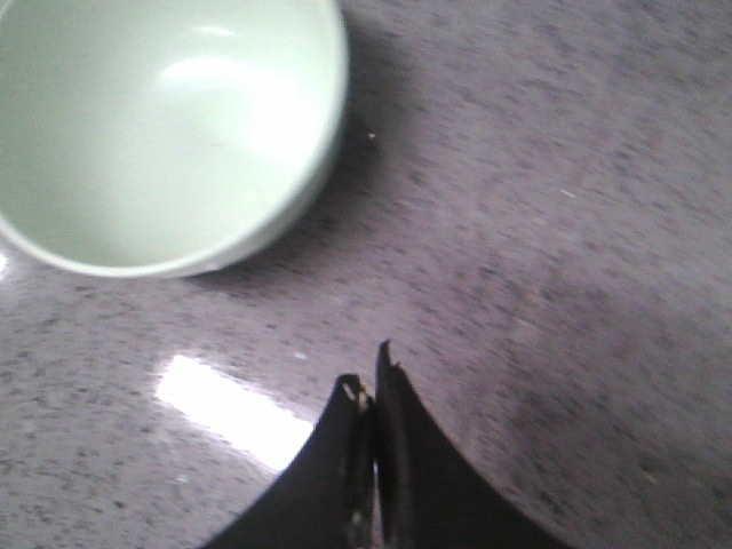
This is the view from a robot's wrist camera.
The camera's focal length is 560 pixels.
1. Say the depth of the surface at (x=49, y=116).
roughly 0.208 m
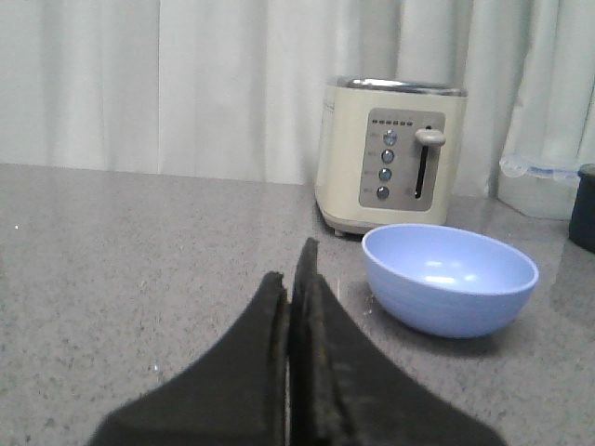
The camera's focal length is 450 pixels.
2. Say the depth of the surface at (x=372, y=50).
roughly 0.746 m
